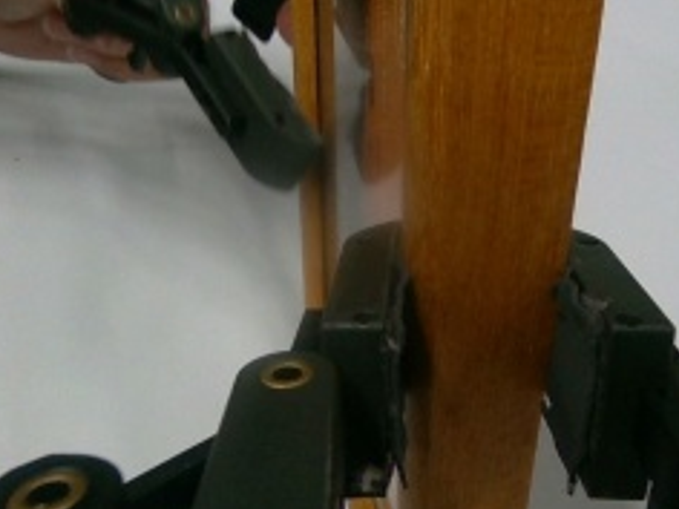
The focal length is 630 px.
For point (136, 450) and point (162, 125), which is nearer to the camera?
point (136, 450)

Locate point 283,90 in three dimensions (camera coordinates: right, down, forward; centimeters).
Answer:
(-1.4, -4.2, 16.3)

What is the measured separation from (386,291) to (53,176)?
263 millimetres

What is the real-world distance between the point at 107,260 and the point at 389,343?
0.719 ft

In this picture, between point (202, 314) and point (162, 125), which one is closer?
point (202, 314)

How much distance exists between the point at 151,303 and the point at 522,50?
8.30 inches

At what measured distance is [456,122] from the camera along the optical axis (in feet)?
0.23

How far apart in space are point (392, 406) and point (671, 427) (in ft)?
0.10

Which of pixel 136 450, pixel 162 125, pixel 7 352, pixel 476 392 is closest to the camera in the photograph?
pixel 476 392

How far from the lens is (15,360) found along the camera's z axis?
0.24 metres

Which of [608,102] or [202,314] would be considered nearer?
[202,314]

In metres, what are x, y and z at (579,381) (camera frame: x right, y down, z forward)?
(0.030, 0.016, 0.076)

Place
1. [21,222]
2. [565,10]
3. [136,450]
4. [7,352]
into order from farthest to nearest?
[21,222] → [7,352] → [136,450] → [565,10]

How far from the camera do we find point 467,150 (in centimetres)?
7.2

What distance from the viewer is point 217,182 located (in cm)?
29.4

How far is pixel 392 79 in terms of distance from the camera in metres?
0.09

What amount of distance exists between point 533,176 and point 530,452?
0.147ft

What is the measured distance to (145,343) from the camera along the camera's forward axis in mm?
240

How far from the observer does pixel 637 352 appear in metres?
0.07

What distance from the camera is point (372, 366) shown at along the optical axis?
73 millimetres

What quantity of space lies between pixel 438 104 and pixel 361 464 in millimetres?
44

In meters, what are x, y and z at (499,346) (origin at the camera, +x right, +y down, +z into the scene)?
(0.022, 0.013, 0.084)

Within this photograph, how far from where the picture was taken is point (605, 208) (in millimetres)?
275
